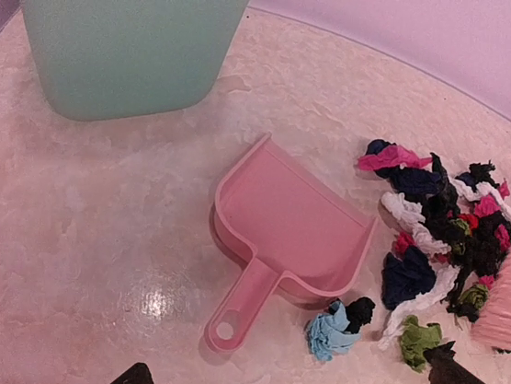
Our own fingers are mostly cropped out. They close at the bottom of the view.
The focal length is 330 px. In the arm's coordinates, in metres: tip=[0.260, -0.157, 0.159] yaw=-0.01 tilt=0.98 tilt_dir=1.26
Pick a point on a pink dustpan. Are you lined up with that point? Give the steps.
Pink dustpan: at (300, 238)
Going straight down, the gripper lands at: (211, 376)
Error right in the picture ≈ 0.075 m
Error up in the picture ≈ 0.121 m
Picture right, in the arm's axes = (cos(yaw), sin(yaw)) = (cos(-0.01), sin(-0.01)) = (1.000, -0.010)
Picture up, in the arm's axes = (-sin(yaw), cos(yaw)) = (0.010, 1.000)
Move = error right · picture right + error up · picture up = 0.075 · (1.000, -0.010) + 0.121 · (0.010, 1.000) = (0.076, 0.120) m
Goal = tip + move = (0.260, -0.157) + (0.076, 0.120) = (0.336, -0.037) m
Distance to move = √(0.076² + 0.120²) = 0.142 m
Lined up (within 0.02 m)? 0.142 ≥ 0.02, so no
